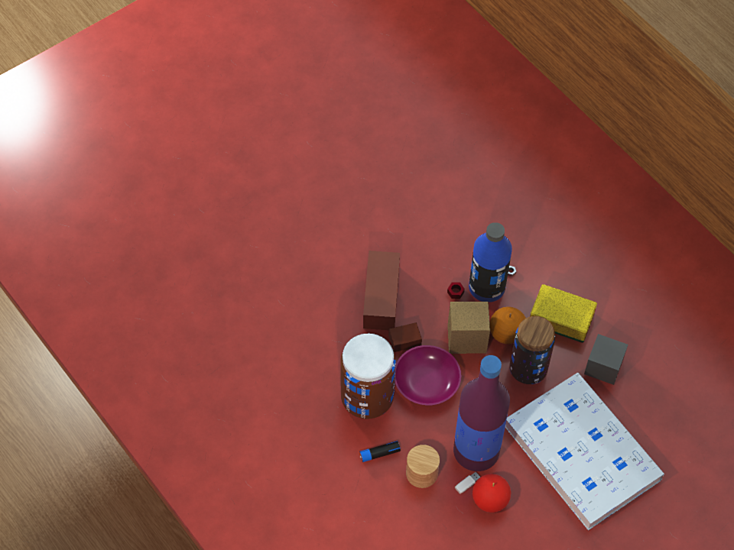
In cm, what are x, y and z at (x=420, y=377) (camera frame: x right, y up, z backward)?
(9.0, -17.3, -256.2)

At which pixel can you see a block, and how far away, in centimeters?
(605,359), 252.8 centimeters

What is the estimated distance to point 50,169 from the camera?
2779mm

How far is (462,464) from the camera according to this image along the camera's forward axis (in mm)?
2475

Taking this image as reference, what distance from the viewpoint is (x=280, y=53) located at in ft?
9.597

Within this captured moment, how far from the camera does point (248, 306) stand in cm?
263.4

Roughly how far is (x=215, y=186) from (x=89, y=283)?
294mm

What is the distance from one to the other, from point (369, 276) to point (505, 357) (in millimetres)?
270

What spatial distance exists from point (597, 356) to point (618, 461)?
0.181 m

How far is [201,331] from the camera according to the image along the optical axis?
2.608m

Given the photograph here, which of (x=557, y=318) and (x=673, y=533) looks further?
(x=557, y=318)

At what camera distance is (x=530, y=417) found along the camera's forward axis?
249.9 centimetres

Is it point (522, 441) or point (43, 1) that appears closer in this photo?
point (522, 441)

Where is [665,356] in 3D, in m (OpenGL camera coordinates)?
(0.507, -0.138, -2.592)

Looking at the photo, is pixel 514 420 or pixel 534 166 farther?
pixel 534 166

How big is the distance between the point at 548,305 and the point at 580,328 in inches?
2.71

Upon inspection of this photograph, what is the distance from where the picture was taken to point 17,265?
105.23 inches

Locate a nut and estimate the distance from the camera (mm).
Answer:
(456, 286), 2651 mm

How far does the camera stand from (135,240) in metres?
2.702
